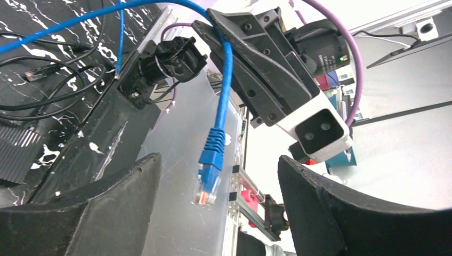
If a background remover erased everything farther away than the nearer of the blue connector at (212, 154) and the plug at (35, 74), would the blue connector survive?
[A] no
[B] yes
B
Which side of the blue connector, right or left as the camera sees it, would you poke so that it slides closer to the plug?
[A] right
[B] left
A
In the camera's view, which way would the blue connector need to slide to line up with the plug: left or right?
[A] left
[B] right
A
